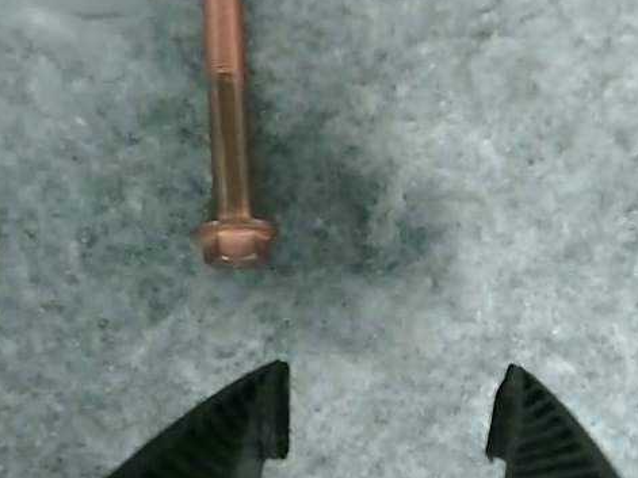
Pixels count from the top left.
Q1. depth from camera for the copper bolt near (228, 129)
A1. approx. 14.9 centimeters

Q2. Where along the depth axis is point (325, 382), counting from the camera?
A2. approx. 15.2 centimeters

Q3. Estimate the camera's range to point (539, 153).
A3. approx. 16.1 centimeters

